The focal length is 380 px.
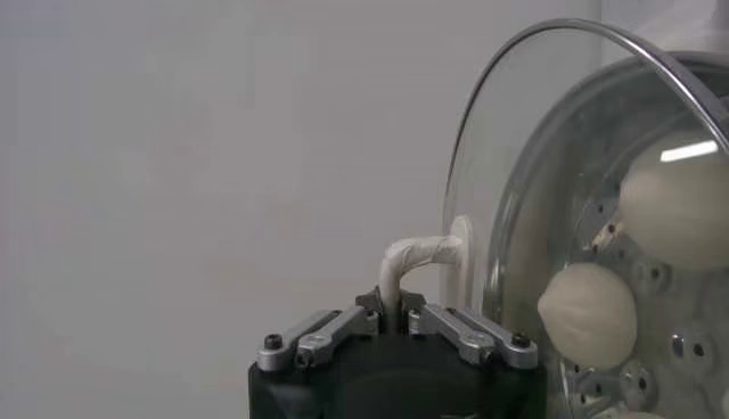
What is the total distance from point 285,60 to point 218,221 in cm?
24.4

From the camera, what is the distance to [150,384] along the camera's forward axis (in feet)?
1.622

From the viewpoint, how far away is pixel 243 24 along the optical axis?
0.533 metres

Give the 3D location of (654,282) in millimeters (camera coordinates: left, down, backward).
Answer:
(-191, 48, -246)

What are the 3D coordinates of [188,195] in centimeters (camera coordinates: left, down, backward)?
(24.3, -2.2, -51.1)

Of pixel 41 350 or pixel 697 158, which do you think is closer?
pixel 697 158

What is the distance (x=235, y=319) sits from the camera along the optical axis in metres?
0.502

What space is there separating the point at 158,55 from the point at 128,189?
0.638 ft

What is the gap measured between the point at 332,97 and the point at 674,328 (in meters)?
0.450

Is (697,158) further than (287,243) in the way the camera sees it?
No

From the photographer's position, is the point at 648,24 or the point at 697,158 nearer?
the point at 697,158

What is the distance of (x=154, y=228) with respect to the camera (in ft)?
1.665

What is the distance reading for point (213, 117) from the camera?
522mm

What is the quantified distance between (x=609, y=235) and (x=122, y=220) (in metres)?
0.565

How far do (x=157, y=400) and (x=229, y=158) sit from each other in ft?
1.102

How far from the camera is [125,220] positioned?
50.8 centimetres

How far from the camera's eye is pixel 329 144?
526 millimetres

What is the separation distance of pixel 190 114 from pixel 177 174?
0.087m

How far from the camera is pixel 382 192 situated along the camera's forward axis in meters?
0.525

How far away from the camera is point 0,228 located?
0.504m

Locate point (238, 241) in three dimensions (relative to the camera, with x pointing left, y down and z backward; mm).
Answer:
(173, 42, -507)
